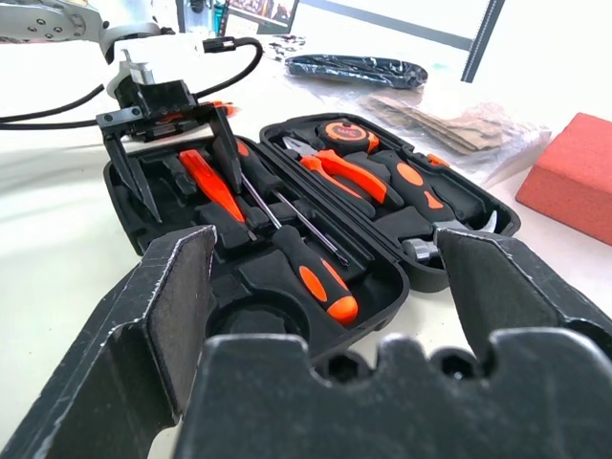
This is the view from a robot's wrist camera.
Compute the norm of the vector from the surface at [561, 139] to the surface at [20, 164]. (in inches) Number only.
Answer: 22.5
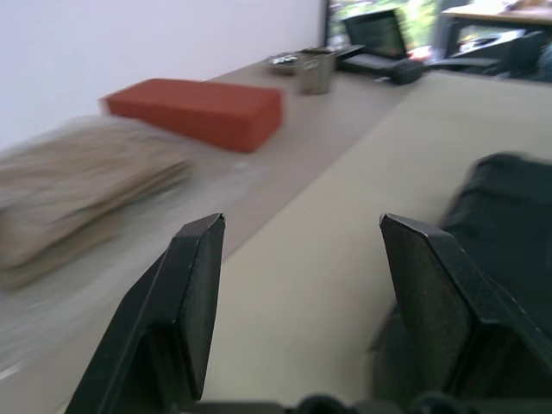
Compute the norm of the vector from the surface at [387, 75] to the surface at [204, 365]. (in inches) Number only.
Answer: 28.8
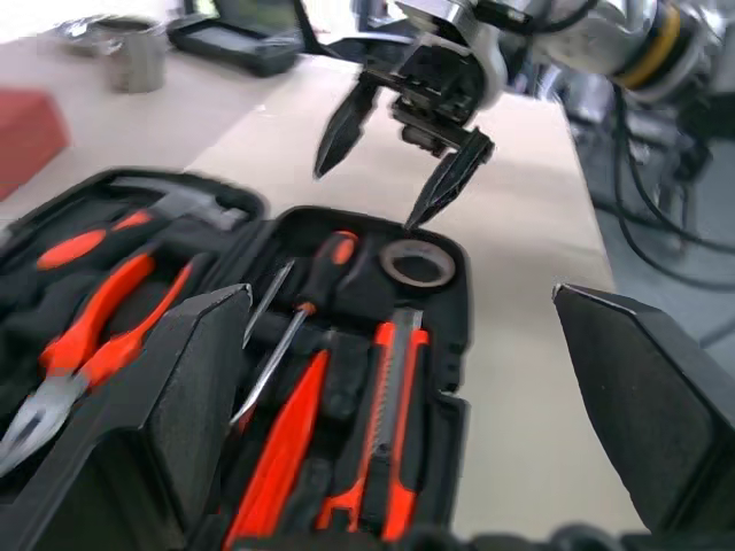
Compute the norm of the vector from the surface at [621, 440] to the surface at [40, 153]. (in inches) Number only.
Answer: 19.4
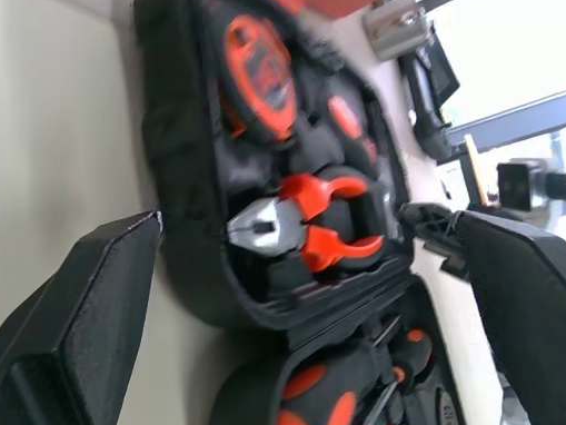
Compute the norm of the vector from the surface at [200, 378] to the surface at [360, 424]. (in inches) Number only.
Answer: 3.7
